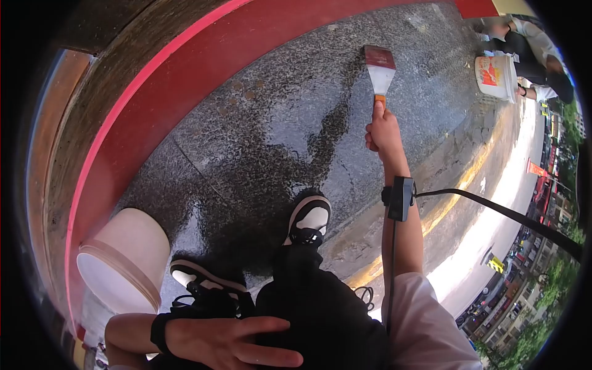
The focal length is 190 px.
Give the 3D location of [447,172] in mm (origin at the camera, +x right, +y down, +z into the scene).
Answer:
(787, -74, 803)

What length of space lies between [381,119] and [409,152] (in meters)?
0.286

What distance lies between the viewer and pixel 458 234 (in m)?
1.073

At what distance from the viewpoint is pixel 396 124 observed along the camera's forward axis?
0.317m

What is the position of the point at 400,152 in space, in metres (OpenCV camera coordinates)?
(0.173, -0.058, 0.296)

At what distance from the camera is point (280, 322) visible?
119 millimetres

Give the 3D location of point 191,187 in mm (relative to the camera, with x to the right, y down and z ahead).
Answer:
(-263, 3, 394)

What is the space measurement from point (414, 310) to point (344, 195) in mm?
373

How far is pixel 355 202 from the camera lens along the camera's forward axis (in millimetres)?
535

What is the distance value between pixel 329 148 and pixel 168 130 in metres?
0.382

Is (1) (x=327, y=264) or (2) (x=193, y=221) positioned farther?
(1) (x=327, y=264)

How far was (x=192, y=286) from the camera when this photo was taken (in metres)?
0.420

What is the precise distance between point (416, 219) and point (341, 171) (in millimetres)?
242

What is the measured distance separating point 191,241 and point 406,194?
1.693 ft

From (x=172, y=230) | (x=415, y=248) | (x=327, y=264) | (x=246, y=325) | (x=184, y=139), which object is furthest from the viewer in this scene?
(x=327, y=264)

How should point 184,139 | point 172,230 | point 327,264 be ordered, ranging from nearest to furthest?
point 184,139 → point 172,230 → point 327,264

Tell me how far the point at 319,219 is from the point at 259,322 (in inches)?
13.52

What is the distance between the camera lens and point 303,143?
43.0cm

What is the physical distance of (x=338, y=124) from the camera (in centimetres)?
43.3

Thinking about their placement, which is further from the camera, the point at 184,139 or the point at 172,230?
the point at 172,230

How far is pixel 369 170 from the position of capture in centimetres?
50.9

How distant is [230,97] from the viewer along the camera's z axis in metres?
0.347

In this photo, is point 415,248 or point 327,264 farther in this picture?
point 327,264
